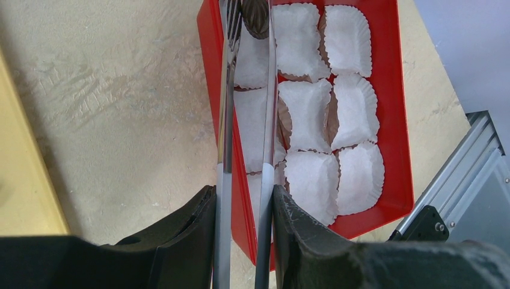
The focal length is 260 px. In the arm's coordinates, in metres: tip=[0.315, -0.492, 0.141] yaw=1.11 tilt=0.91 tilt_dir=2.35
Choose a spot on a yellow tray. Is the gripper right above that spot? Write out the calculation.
Yellow tray: at (30, 211)
Where the gripper would land: (203, 173)
Gap right in the image ≈ -0.138 m
Gap up in the image ≈ -0.025 m
Image right, in the arm's axes = (cos(yaw), sin(yaw)) = (cos(1.11), sin(1.11)) = (0.445, 0.896)
Image up, in the arm's axes = (-sin(yaw), cos(yaw)) = (-0.896, 0.445)
Move = gap right · image right + gap up · image up = -0.138 · (0.445, 0.896) + (-0.025) · (-0.896, 0.445) = (-0.039, -0.135) m
Target = tip + move = (0.315, -0.492) + (-0.039, -0.135) = (0.276, -0.627) m
Distance to move = √((-0.039)² + (-0.135)²) = 0.141 m
Lined up (within 0.02 m)? 0.141 ≥ 0.02, so no
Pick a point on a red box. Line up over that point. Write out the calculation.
Red box: at (392, 208)
Where the gripper would land: (203, 173)
Gap right in the image ≈ 0.221 m
Gap up in the image ≈ -0.047 m
Image right, in the arm's axes = (cos(yaw), sin(yaw)) = (cos(1.11), sin(1.11)) = (0.445, 0.896)
Image up, in the arm's axes = (-sin(yaw), cos(yaw)) = (-0.896, 0.445)
Move = gap right · image right + gap up · image up = 0.221 · (0.445, 0.896) + (-0.047) · (-0.896, 0.445) = (0.140, 0.177) m
Target = tip + move = (0.315, -0.492) + (0.140, 0.177) = (0.455, -0.315) m
Distance to move = √(0.140² + 0.177²) = 0.226 m
Lined up already (within 0.02 m)? 0.226 ≥ 0.02, so no
